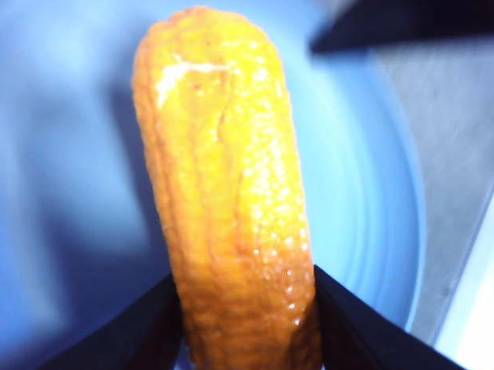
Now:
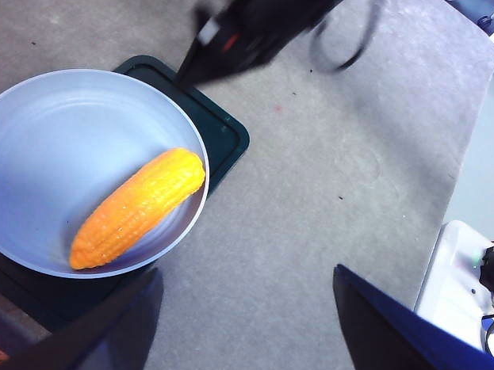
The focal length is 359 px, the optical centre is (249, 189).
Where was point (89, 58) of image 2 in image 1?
out of view
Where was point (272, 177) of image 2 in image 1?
hidden
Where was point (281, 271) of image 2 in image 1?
hidden
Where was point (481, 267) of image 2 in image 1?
out of view
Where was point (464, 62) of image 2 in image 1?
out of view
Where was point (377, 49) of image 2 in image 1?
out of view
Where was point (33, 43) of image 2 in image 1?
out of view
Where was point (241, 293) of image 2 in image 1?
hidden
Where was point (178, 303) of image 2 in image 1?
hidden
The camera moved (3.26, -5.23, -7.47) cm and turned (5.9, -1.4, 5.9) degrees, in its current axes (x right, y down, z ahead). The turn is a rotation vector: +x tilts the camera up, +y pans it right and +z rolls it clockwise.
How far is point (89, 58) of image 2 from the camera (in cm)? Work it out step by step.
In image 1: out of view, so can't triangulate
Depth: about 40.0 cm
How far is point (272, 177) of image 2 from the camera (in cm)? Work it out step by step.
In image 1: hidden, so can't triangulate
Depth: about 40.8 cm
